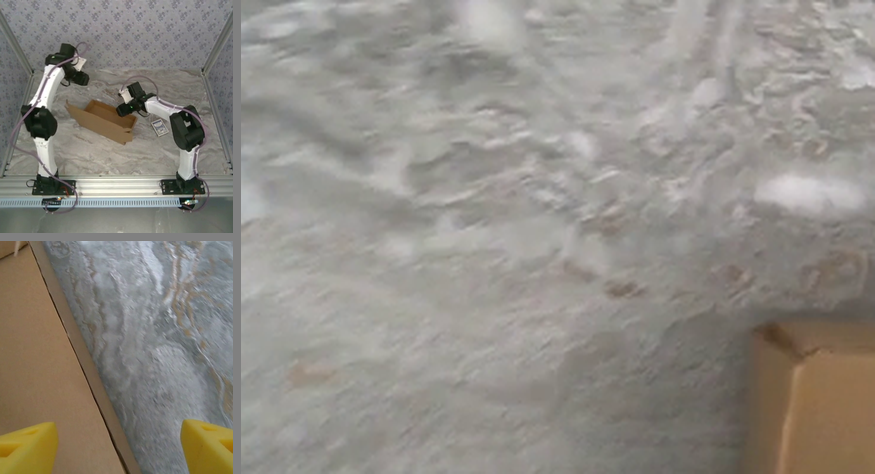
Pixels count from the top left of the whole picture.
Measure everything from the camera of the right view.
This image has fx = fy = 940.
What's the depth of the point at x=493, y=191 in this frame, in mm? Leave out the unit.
283
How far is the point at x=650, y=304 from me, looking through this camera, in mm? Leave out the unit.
281
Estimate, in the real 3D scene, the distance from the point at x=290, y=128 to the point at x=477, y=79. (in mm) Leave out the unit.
58
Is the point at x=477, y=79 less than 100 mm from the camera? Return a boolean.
False
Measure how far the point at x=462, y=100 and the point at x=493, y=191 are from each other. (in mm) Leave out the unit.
29
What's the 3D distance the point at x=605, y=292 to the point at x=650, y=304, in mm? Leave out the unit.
14
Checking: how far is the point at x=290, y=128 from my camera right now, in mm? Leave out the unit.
286
